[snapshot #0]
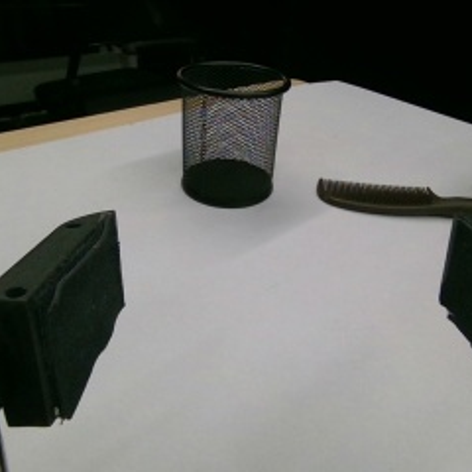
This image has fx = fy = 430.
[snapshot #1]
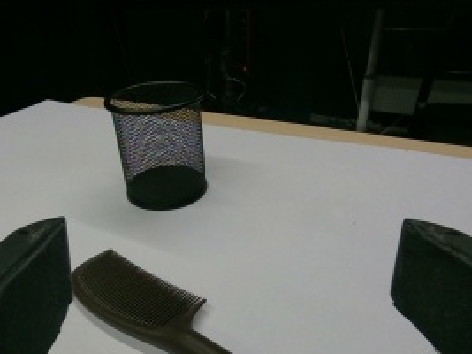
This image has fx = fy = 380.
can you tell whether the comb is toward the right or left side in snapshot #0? right
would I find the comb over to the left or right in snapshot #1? left
